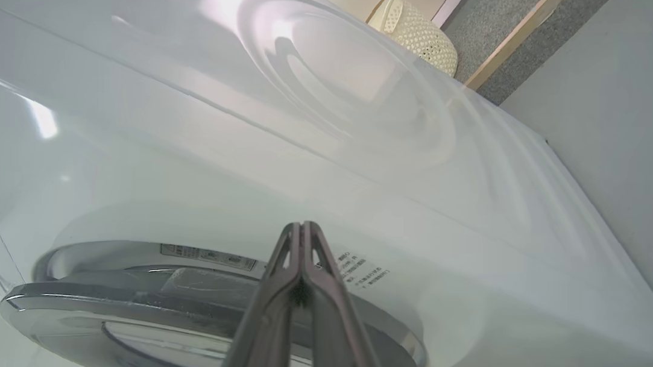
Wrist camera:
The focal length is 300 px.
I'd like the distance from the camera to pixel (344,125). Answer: It's 25.2 cm away.
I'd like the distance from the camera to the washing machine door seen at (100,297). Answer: It's 18.4 cm away.
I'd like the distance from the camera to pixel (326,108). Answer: It's 25.3 cm away.
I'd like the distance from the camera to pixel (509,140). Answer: It's 48.4 cm away.
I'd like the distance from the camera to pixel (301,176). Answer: It's 18.9 cm away.
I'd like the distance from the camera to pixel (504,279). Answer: It's 23.7 cm away.
